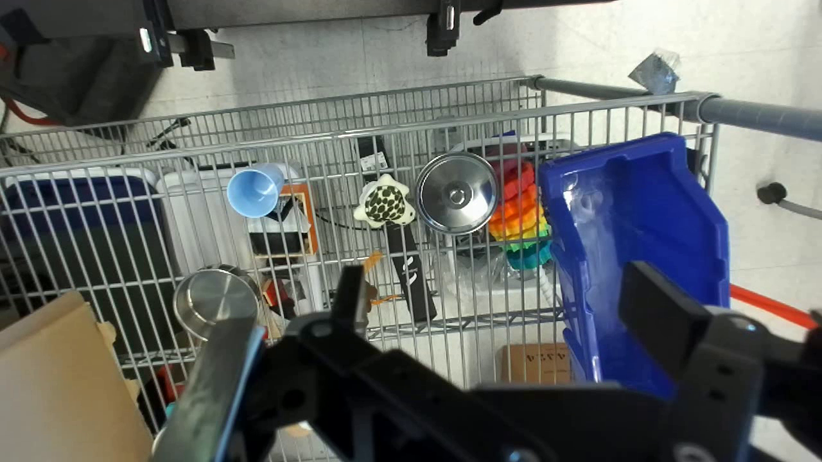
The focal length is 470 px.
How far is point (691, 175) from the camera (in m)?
0.45
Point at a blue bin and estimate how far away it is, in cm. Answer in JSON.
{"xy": [649, 212], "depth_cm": 51.2}
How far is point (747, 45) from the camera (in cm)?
119.4
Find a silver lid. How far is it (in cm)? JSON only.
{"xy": [458, 192], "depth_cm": 53.2}
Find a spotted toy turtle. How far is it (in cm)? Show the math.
Pixel: (385, 201)
Edge pixels: (379, 177), (386, 224)
Size in the image = sqrt((386 - 379)^2 + (224 - 177)^2) = 48 px
Real size: about 5.3 cm
Distance = focal length * real size / size in the image = 470 * 5.3 / 48 = 51.9 cm
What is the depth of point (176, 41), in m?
0.49
